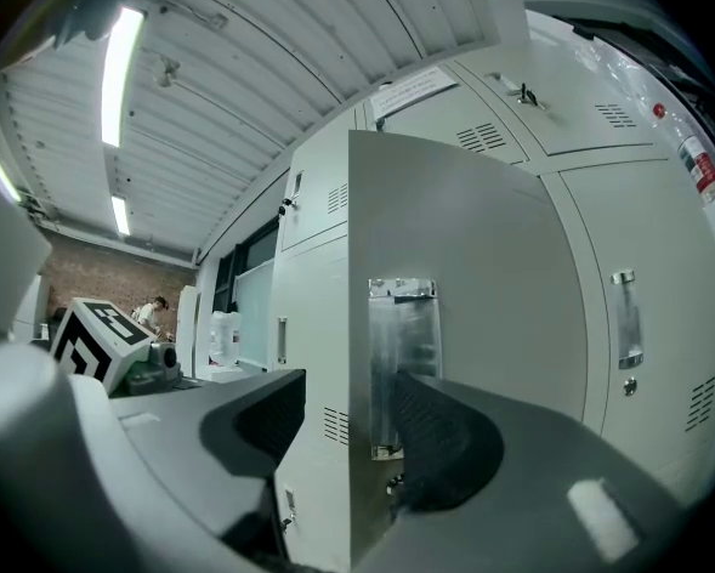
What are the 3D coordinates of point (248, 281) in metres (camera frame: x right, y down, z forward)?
(-1.583, -0.074, 2.399)

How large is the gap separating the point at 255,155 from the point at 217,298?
9.034 feet

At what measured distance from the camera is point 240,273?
270.7cm

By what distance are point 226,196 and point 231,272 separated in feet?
4.081

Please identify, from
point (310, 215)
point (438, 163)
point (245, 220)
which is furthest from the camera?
point (245, 220)

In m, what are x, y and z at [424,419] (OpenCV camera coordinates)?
(0.030, 0.060, 0.070)

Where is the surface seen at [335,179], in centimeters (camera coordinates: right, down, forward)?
(-5.1, -25.7, 39.5)

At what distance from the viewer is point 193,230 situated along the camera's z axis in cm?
263.9

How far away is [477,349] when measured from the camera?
0.115 metres

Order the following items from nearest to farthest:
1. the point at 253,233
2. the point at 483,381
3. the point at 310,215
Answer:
the point at 483,381 < the point at 310,215 < the point at 253,233

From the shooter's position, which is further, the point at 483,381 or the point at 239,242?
the point at 239,242

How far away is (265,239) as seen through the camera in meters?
2.445

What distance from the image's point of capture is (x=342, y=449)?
0.252m

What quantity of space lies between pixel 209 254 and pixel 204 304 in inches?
41.29

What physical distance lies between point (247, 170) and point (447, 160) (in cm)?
241.1

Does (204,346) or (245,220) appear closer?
(245,220)

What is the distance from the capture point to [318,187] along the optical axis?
16.87 inches

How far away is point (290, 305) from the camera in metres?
0.398

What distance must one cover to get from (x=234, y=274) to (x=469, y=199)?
3344mm

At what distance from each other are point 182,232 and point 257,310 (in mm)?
2599

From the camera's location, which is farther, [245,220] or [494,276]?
[245,220]

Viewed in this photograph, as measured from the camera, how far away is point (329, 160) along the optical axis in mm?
428

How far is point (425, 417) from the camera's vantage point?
2.73 inches
